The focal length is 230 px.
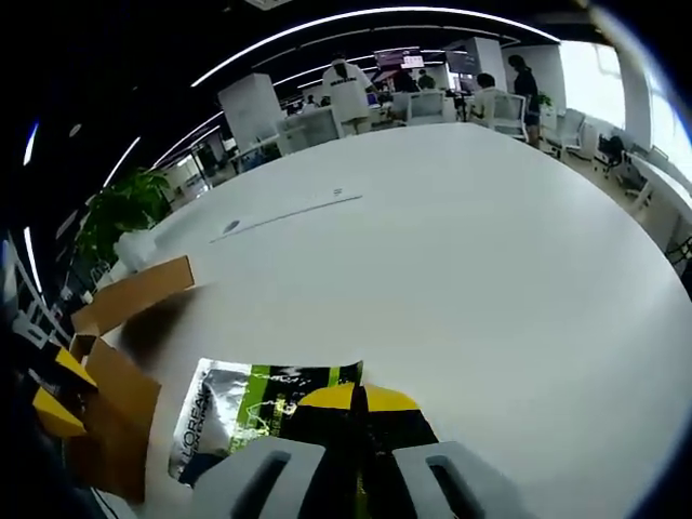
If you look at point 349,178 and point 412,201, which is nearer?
point 412,201

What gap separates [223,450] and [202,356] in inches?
3.83

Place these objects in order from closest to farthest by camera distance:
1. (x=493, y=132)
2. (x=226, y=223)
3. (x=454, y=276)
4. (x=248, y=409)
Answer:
1. (x=248, y=409)
2. (x=454, y=276)
3. (x=226, y=223)
4. (x=493, y=132)

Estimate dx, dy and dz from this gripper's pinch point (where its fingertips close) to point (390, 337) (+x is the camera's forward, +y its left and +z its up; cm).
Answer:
(1.8, -1.1, 1.7)

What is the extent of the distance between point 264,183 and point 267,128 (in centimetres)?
475.7

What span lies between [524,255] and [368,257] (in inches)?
5.70

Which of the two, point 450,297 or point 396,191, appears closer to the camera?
point 450,297

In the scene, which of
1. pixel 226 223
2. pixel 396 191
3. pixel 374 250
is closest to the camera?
pixel 374 250

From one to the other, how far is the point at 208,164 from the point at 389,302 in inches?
256.00

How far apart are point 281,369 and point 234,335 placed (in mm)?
68

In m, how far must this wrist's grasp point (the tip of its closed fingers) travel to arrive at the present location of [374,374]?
0.004

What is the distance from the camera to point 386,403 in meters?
0.084

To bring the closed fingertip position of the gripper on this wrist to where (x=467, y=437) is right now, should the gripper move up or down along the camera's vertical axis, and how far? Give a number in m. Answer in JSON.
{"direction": "down", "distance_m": 0.027}

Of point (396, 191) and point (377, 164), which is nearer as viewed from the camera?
point (396, 191)

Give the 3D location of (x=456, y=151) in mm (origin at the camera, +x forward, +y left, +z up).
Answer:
(382, -204, 260)

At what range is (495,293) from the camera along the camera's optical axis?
14.5 cm

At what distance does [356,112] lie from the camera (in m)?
1.983

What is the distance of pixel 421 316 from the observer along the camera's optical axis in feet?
0.495

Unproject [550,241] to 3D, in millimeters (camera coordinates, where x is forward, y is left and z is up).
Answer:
(160, -188, 37)

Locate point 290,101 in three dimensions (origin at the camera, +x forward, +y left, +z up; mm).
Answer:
(4644, 1816, 4874)

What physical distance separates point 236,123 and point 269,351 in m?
5.504

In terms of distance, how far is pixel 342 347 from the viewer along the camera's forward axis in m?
0.150

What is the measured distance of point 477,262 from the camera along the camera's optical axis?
170 millimetres

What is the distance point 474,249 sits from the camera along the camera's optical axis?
182 millimetres

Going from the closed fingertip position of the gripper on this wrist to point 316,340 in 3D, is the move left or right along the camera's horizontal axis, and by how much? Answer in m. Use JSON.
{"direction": "left", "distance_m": 0.040}

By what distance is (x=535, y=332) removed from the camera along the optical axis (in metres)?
0.114

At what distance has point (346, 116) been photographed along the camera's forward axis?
200.0 centimetres
